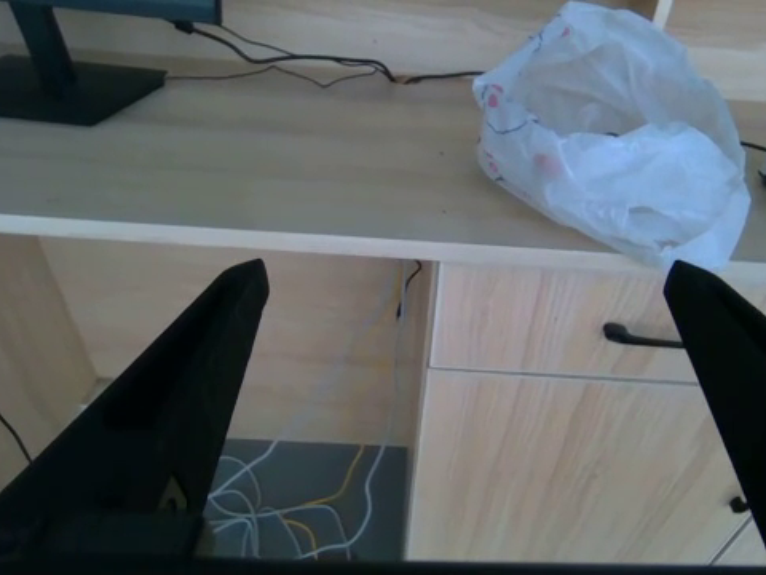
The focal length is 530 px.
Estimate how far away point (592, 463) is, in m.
0.640
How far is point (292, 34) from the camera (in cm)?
77.7
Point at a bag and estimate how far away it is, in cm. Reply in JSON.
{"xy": [612, 144], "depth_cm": 38.7}
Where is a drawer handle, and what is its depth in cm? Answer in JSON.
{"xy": [615, 329], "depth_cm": 49.7}
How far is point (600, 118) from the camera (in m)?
0.625
